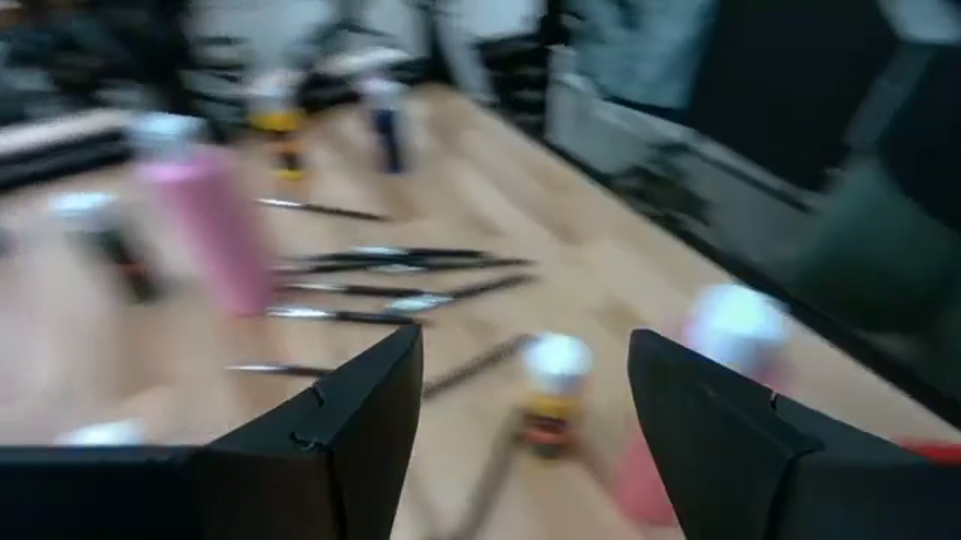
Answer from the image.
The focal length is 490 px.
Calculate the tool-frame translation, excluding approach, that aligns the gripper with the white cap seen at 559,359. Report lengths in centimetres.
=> Right 2.8 centimetres, down 7.1 centimetres
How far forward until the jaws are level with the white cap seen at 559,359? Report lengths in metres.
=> Around 0.124 metres
